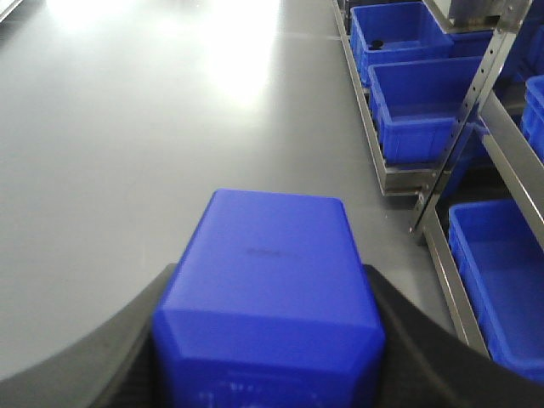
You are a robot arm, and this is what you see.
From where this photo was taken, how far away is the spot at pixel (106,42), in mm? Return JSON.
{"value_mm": 2287}
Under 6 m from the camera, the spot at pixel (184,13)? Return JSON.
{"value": true}
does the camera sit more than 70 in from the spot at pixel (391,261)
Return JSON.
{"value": false}
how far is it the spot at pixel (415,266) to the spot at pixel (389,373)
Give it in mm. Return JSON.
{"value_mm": 1343}
